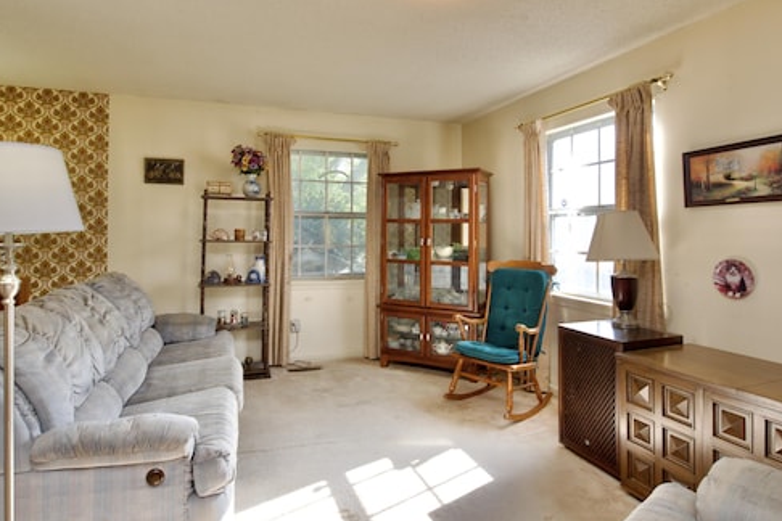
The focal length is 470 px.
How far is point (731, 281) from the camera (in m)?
2.549
